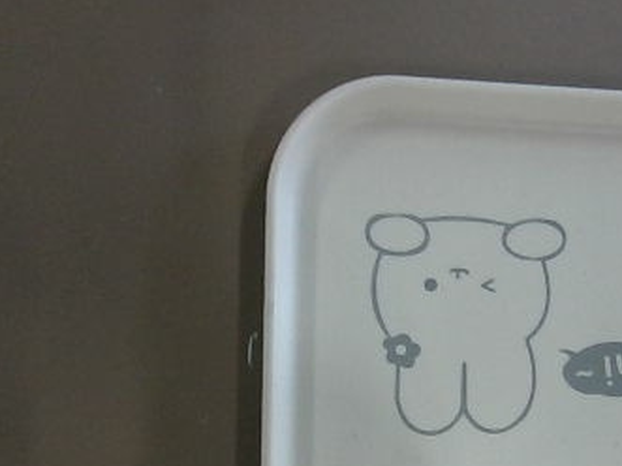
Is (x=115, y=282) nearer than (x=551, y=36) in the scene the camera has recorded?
Yes

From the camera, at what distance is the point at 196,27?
0.833ft

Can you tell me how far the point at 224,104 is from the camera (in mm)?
253

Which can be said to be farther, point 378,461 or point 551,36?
point 551,36

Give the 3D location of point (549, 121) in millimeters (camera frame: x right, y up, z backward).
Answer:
(71, 33, -261)

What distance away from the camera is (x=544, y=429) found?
25.2 cm

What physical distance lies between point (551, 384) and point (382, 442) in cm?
5.4

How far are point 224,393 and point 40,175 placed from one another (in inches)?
3.07

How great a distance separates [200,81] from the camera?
0.828ft

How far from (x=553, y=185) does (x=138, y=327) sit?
0.128 metres

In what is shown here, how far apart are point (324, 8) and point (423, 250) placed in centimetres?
7.5

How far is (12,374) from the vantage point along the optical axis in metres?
0.238

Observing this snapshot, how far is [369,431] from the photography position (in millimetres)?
246

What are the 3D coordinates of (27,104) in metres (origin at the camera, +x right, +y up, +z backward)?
(-0.077, 0.035, -0.246)

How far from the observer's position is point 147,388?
0.791ft

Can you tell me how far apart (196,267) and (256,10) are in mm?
75

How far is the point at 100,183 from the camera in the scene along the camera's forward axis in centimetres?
24.6

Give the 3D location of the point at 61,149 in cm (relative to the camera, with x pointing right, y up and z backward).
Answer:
(-6.8, 2.3, -24.6)

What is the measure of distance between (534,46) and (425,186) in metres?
0.055

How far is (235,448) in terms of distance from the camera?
242 mm
